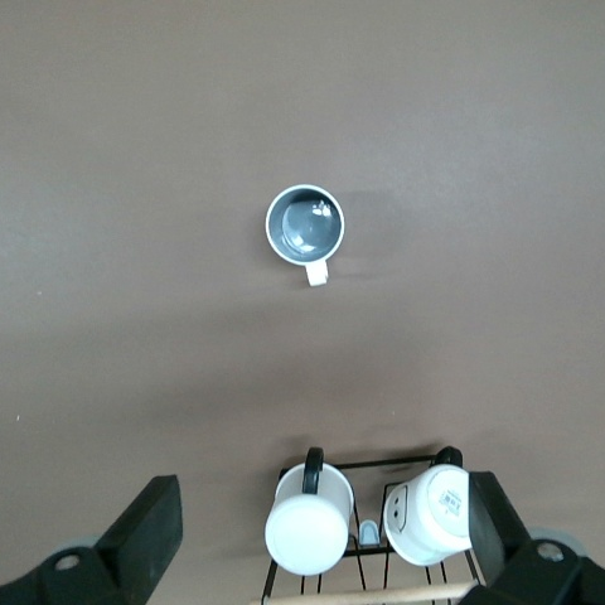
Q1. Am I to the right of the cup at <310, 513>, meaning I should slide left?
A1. yes

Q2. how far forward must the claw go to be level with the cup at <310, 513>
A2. About 0.312m along the axis.

